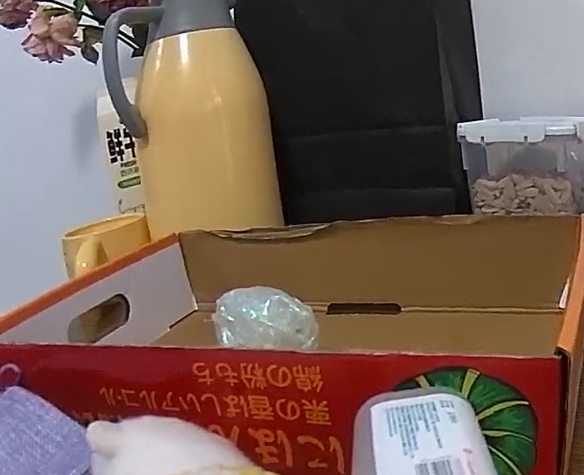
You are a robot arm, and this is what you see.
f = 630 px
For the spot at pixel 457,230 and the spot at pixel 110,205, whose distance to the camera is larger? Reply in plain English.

Given the spot at pixel 457,230 and the spot at pixel 110,205, the farther one from the lens is the spot at pixel 110,205.

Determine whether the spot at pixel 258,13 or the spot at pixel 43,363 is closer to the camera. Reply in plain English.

Of the spot at pixel 258,13 and the spot at pixel 43,363, the camera is closer to the spot at pixel 43,363.

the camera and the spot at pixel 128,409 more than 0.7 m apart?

no

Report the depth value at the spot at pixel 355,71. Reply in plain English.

The spot at pixel 355,71 is at a depth of 0.634 m.

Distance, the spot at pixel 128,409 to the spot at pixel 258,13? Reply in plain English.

The direct distance between the spot at pixel 128,409 and the spot at pixel 258,13 works out to 0.529 m.

